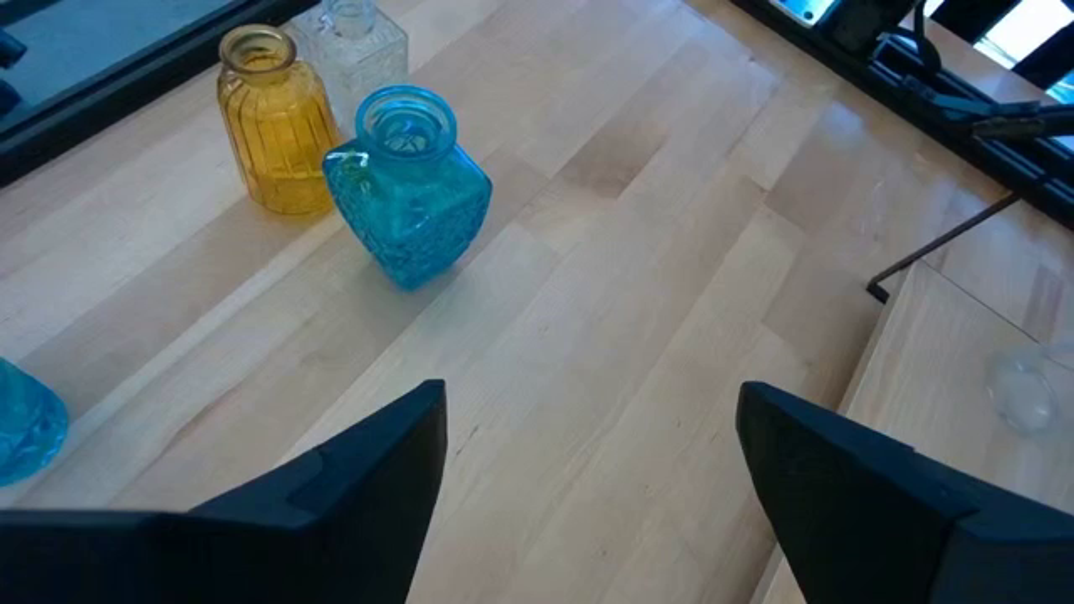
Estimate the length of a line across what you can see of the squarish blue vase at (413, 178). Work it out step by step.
Actual span ~ 7.5 cm
Edges: (346, 219), (463, 149)
Apparent span = sqrt((463 - 346)**2 + (219 - 149)**2) = 136 px
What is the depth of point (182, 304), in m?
0.322
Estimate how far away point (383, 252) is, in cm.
29.8
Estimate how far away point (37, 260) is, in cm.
31.5
